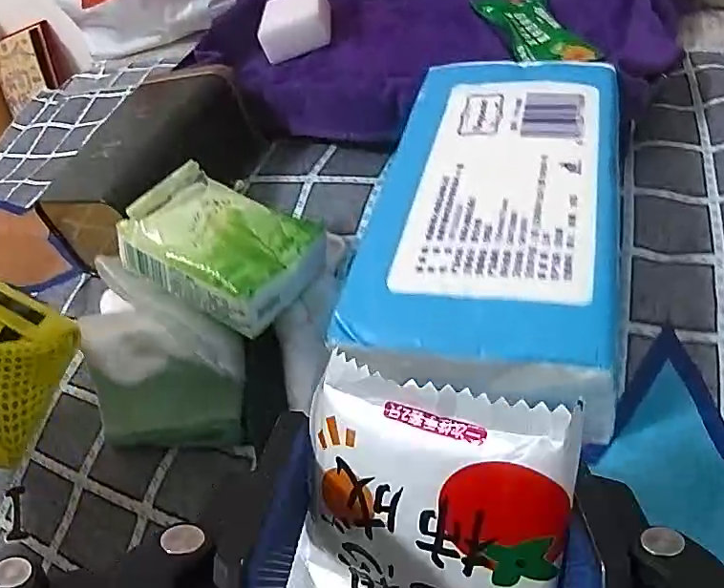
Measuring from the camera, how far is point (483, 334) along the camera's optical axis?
16.6cm

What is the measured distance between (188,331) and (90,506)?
10.0cm

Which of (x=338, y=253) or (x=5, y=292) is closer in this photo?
(x=5, y=292)

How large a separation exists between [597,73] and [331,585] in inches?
8.78

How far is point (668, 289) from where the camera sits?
0.217m

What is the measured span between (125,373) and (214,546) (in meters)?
0.143

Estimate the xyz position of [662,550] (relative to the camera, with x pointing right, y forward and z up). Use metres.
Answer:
(0.041, 0.070, -0.037)

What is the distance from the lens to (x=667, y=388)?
0.191m

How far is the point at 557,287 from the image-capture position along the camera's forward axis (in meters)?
0.167

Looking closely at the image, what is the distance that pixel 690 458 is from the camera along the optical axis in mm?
172

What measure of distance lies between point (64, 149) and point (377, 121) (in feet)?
1.048

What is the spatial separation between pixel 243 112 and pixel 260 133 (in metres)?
0.020

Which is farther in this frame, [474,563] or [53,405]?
[53,405]

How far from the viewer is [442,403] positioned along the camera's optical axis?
96mm

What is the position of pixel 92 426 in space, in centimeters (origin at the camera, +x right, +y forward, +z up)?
(-13.0, 25.6, -6.3)

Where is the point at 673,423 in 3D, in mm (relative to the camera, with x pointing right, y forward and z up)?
(108, 182, -46)

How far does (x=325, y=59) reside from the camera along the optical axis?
407 mm

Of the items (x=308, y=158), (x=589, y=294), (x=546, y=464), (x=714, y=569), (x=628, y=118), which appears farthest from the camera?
(x=308, y=158)

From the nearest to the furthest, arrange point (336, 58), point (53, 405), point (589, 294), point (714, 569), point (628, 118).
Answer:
point (714, 569) → point (589, 294) → point (628, 118) → point (53, 405) → point (336, 58)

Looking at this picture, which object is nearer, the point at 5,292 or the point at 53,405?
the point at 5,292

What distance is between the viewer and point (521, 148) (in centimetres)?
20.8

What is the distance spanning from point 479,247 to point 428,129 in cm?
7.1

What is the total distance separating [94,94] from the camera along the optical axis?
1.666 feet
